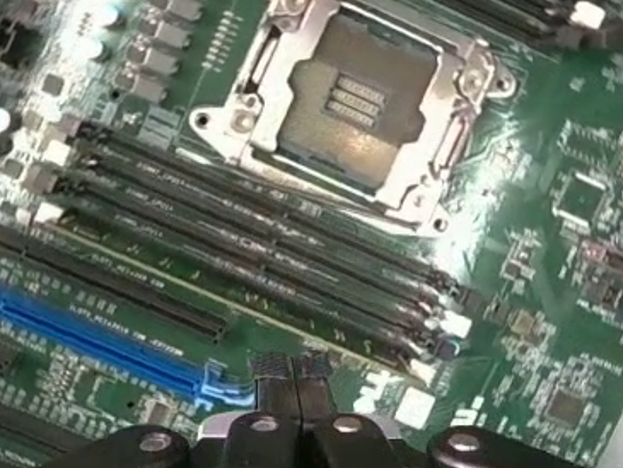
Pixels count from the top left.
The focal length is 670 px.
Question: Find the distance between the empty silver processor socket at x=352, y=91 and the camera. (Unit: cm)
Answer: ~24.1 centimetres

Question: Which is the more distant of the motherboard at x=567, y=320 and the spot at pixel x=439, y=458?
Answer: The motherboard at x=567, y=320

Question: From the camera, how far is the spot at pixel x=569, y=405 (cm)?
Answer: ~26.9 centimetres

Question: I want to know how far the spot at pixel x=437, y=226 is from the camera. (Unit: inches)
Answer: ~10.0 inches

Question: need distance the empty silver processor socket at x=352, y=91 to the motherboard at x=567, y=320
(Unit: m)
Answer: ~0.119 metres

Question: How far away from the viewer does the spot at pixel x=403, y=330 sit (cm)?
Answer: ~25.3 centimetres

